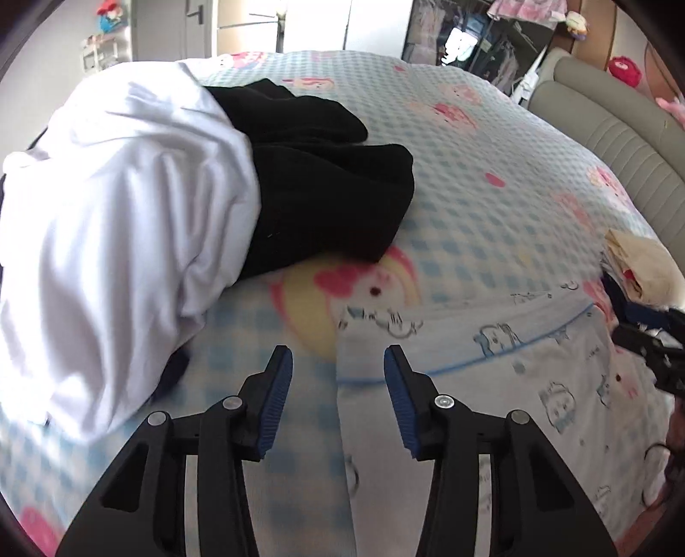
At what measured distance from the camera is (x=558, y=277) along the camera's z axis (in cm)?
21.9

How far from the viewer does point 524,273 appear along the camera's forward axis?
213 millimetres

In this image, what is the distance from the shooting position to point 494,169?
0.357m

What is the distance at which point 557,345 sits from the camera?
0.155 m

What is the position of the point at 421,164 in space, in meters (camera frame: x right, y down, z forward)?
(0.116, -0.159, 0.314)

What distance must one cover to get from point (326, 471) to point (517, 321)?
172 mm

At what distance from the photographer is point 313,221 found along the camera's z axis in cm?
16.6

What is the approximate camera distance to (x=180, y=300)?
0.120 metres

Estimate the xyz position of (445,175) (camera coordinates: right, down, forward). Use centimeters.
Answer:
(14.5, -14.2, 30.5)

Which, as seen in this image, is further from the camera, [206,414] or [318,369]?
[318,369]

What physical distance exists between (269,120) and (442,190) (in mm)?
211

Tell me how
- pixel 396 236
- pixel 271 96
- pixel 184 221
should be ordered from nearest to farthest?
pixel 184 221 → pixel 396 236 → pixel 271 96

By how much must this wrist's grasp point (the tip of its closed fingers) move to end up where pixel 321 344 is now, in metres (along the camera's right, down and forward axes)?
(-0.008, 0.000, 0.020)

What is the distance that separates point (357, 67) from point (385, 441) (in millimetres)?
850

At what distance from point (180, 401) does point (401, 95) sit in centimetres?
70.3

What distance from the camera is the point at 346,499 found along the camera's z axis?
0.094 m

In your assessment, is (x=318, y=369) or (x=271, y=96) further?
(x=271, y=96)

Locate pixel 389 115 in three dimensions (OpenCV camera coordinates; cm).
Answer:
(10.3, -31.8, 41.8)

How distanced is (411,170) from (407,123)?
10.01 inches

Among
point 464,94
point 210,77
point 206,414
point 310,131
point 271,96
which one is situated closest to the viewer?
point 206,414

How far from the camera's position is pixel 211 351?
0.451 ft

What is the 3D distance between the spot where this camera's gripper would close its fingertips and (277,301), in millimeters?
54

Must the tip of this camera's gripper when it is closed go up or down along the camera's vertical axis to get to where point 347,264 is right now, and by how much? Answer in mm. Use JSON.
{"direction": "up", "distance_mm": 49}

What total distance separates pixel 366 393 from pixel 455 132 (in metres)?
0.528

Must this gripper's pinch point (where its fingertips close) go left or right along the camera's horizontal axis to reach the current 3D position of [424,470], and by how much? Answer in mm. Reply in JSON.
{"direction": "right", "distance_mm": 46}

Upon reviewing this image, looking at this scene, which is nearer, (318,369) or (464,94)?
(318,369)

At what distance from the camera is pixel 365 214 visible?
188mm
